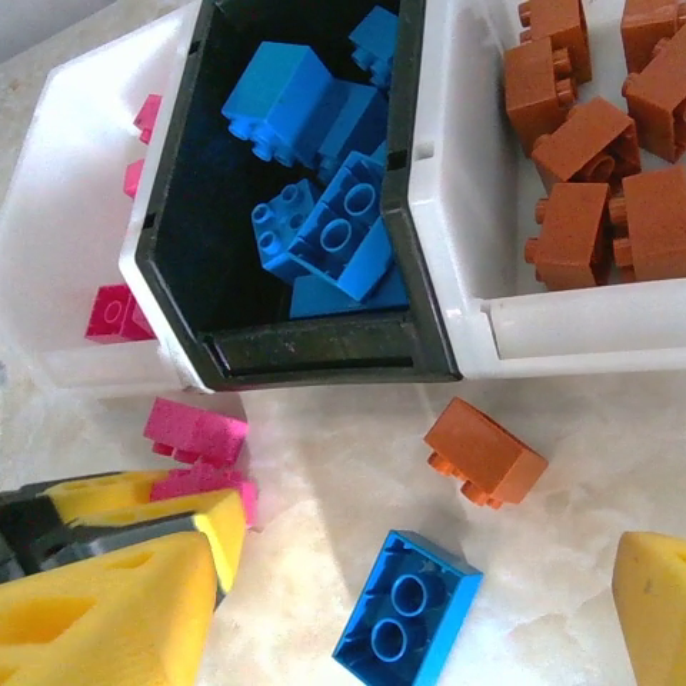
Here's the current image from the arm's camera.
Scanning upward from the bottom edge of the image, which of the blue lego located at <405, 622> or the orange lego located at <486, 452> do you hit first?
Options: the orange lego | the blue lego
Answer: the blue lego
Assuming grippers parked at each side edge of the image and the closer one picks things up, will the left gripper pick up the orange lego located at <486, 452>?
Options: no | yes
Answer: no
